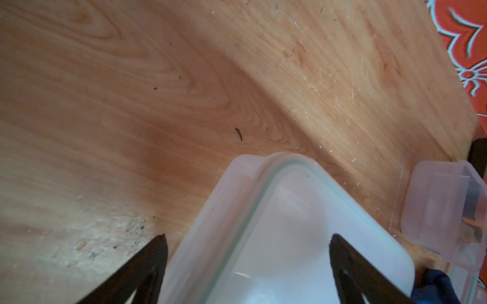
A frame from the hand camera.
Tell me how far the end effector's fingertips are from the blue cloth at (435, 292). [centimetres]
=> 42.3
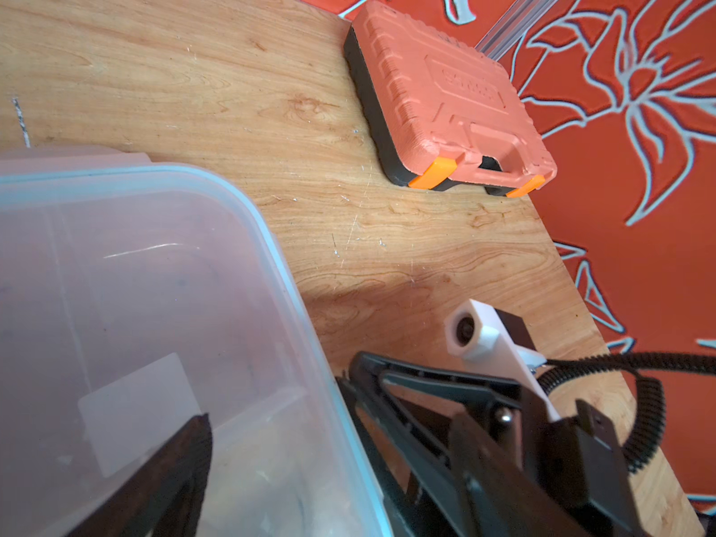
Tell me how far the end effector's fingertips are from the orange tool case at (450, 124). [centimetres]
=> 29.3
